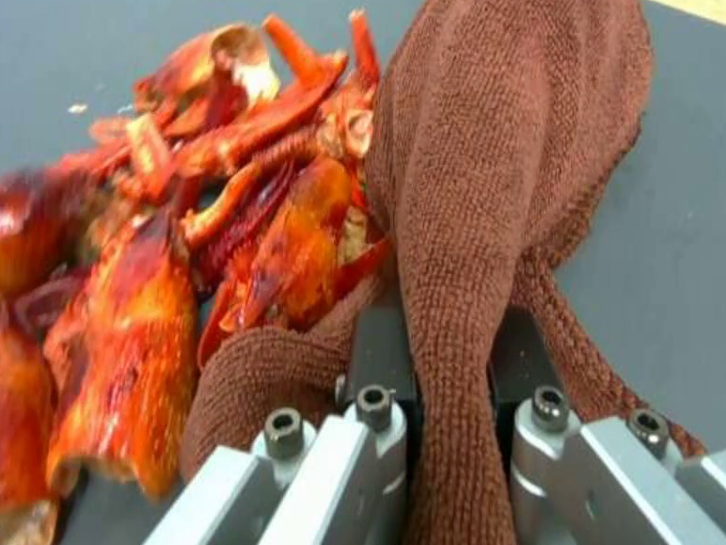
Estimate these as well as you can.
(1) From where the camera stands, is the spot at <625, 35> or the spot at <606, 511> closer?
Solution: the spot at <606, 511>
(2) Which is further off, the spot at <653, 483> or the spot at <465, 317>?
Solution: the spot at <465, 317>
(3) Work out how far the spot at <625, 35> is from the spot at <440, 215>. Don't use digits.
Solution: eight centimetres
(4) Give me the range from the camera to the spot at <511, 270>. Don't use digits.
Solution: ten centimetres
